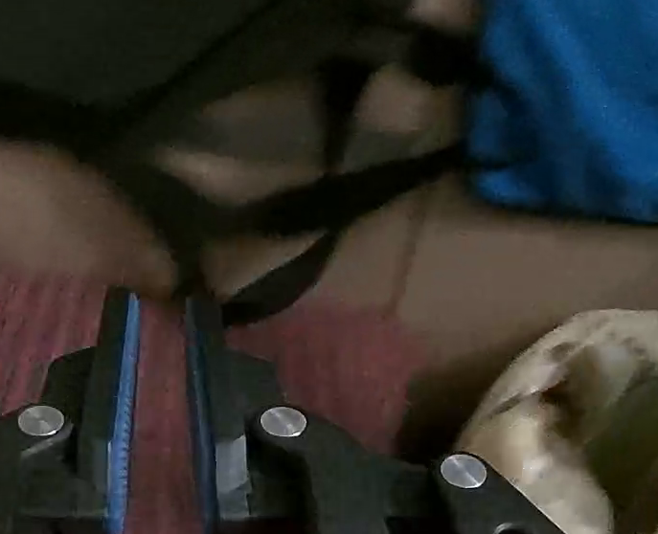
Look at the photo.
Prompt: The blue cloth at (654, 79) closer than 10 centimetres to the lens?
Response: No

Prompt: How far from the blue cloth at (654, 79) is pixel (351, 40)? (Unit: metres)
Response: About 0.192 metres, straight-line.

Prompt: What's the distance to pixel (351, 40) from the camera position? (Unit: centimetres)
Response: It's roughly 25.3 centimetres from the lens.

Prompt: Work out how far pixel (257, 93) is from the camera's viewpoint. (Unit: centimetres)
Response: 28.9 centimetres, roughly.

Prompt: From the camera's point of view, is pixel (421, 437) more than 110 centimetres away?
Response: No

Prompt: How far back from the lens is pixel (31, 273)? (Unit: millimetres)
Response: I'd say 345 millimetres.

